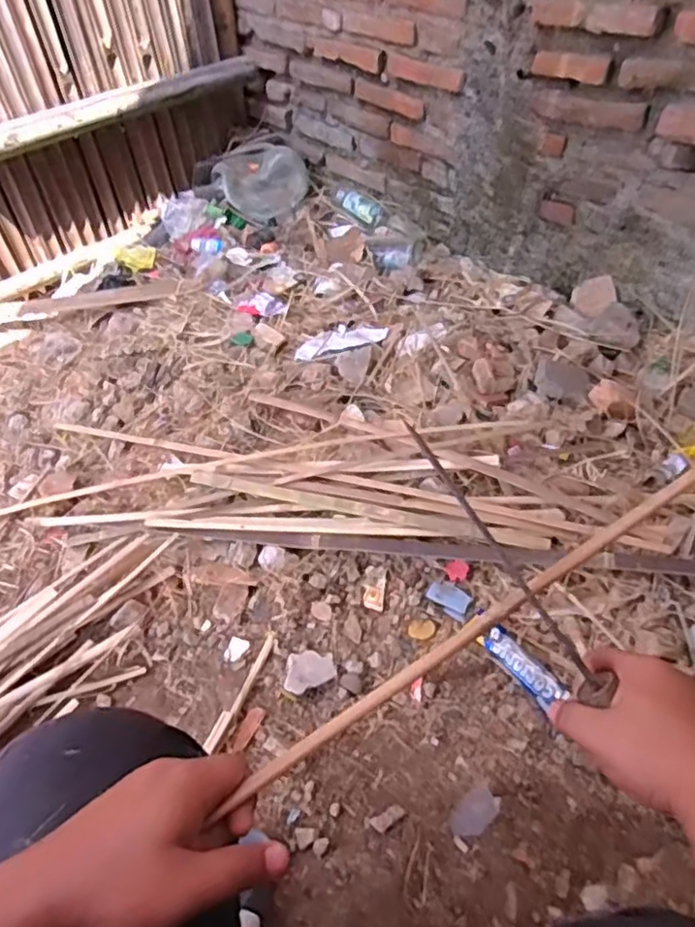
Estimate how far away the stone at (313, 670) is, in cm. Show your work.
Edge pixels: (285, 672), (337, 672)
Physical span ≈ 7.1 cm
Apparent span = 337 - 285 = 52 px
Focal length ≈ 660 px
Depth = focal length × physical span / apparent span = 660 × 7.1 / 52 = 90.1 cm
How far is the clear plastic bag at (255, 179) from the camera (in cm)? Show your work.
Edge pixels: (214, 178), (309, 179)
Physical span ≈ 24.2 cm
Apparent span = √((309 - 214)² + (179 - 178)²) = 95 px
Depth = focal length × physical span / apparent span = 660 × 24.2 / 95 = 168.1 cm
